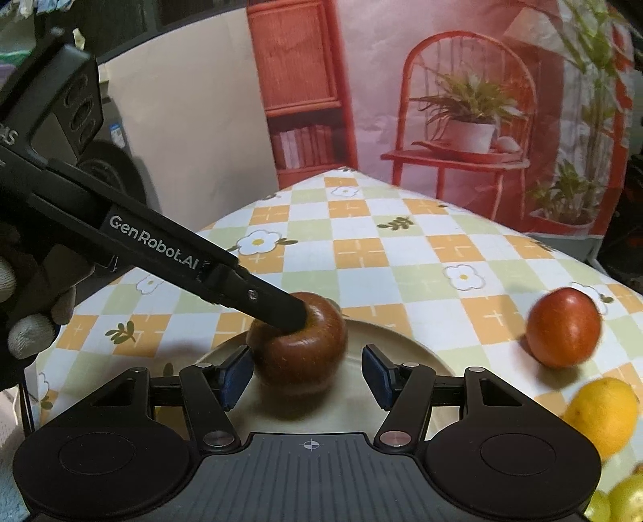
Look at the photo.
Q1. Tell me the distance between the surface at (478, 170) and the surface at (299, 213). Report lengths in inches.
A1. 23.3 inches

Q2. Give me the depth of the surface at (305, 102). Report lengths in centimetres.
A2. 62.1 centimetres

